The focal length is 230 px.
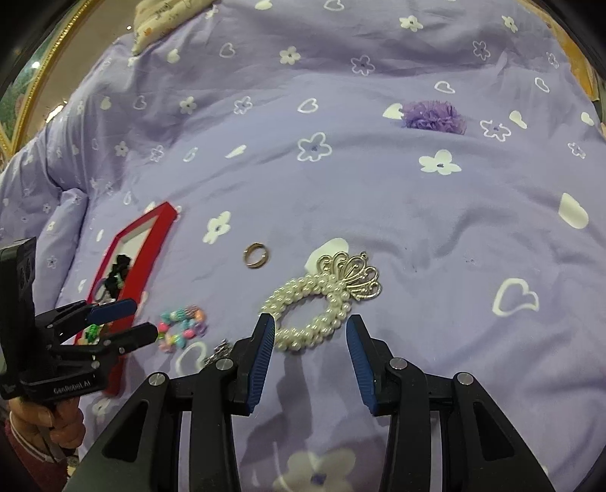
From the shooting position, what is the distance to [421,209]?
16.7 cm

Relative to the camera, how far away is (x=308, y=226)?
0.656ft

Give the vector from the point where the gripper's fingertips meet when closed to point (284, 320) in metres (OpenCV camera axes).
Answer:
(-0.018, 0.006, 0.029)

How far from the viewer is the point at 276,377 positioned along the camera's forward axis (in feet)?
0.445

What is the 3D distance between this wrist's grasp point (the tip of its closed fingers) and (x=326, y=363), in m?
0.028

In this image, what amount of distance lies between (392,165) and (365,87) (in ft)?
0.711

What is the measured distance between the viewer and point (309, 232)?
0.196m

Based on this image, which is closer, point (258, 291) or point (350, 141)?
point (258, 291)

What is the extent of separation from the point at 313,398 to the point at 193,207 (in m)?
0.294

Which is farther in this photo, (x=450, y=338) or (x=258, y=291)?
(x=258, y=291)

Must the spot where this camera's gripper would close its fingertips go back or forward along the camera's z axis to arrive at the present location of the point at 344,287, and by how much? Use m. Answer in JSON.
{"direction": "forward", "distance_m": 0.023}

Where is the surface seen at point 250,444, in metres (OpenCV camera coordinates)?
(-0.035, 0.113, 0.106)

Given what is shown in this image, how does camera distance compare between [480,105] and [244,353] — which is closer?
[244,353]

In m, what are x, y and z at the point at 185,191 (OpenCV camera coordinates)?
(-0.207, -0.116, 0.342)

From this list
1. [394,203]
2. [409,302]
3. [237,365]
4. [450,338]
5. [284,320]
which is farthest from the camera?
[394,203]

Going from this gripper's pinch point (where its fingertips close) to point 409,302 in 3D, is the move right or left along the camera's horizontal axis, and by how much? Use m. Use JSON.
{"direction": "right", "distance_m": 0.063}

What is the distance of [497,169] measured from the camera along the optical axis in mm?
153

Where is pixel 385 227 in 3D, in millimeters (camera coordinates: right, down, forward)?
(60, -25, 172)

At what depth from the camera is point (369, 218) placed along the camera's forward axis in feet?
0.596

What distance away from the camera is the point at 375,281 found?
5.90 inches

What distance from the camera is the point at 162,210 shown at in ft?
0.967

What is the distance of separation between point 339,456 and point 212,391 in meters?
0.083

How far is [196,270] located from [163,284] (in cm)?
5.8

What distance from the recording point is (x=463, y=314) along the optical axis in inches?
4.58

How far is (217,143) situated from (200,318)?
326mm

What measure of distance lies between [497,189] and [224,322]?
0.851 feet

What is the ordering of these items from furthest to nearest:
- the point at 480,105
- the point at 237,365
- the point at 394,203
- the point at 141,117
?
the point at 141,117, the point at 480,105, the point at 394,203, the point at 237,365
